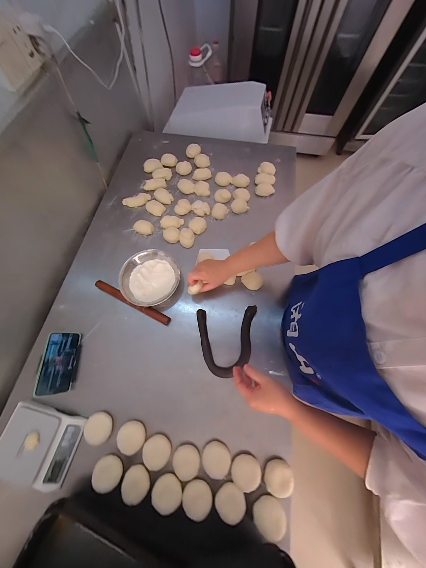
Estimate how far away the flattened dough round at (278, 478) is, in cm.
44.8
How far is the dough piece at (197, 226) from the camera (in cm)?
70.8
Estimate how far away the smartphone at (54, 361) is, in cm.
52.5
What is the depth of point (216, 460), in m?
0.451
